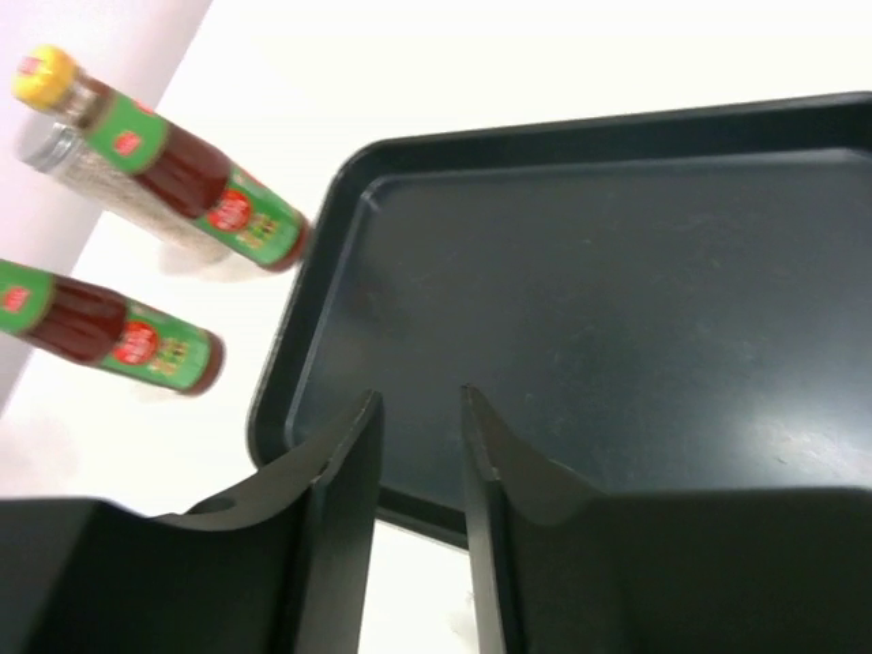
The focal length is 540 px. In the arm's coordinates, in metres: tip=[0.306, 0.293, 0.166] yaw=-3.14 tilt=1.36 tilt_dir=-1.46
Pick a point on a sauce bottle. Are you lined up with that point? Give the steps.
Sauce bottle: pixel (86, 323)
Going straight down, the gripper lands at: (567, 484)
Gap right in the image ≈ -0.260 m
Gap up in the image ≈ 0.104 m
Image right, in the arm's axes = (cos(yaw), sin(yaw)) = (cos(-3.14), sin(-3.14)) = (-1.000, -0.002)
Image up, in the arm's axes = (-sin(yaw), cos(yaw)) = (0.002, -1.000)
Move = gap right × image right + gap up × image up = -0.260 × (-1.000, -0.002) + 0.104 × (0.002, -1.000) = (0.260, -0.103) m
Target = tip + move = (0.306, 0.293) + (0.260, -0.103) = (0.566, 0.190) m
Length of the move = √(0.260² + (-0.103)²) = 0.280 m
Lined up (within 0.02 m)? 0.280 ≥ 0.02, so no
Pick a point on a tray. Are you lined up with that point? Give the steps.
Tray: pixel (646, 282)
Going straight down, the gripper lands at: (567, 484)
Gap right in the image ≈ 0.054 m
Gap up in the image ≈ 0.098 m
Image right, in the arm's axes = (cos(yaw), sin(yaw)) = (cos(-3.14), sin(-3.14)) = (-1.000, -0.002)
Image up, in the arm's axes = (-sin(yaw), cos(yaw)) = (0.002, -1.000)
Move = gap right × image right + gap up × image up = 0.054 × (-1.000, -0.002) + 0.098 × (0.002, -1.000) = (-0.054, -0.098) m
Target = tip + move = (0.306, 0.293) + (-0.054, -0.098) = (0.252, 0.195) m
Length of the move = √((-0.054)² + (-0.098)²) = 0.112 m
Lined up (within 0.02 m)? 0.112 ≥ 0.02, so no
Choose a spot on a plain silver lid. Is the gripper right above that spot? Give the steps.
Plain silver lid: pixel (47, 143)
Going straight down, the gripper lands at: (567, 484)
Gap right in the image ≈ -0.265 m
Gap up in the image ≈ 0.211 m
Image right, in the arm's axes = (cos(yaw), sin(yaw)) = (cos(-3.14), sin(-3.14)) = (-1.000, -0.002)
Image up, in the arm's axes = (-sin(yaw), cos(yaw)) = (0.002, -1.000)
Move = gap right × image right + gap up × image up = -0.265 × (-1.000, -0.002) + 0.211 × (0.002, -1.000) = (0.265, -0.210) m
Target = tip + move = (0.306, 0.293) + (0.265, -0.210) = (0.571, 0.083) m
Length of the move = √(0.265² + (-0.210)²) = 0.338 m
Lined up (within 0.02 m)? 0.338 ≥ 0.02, so no
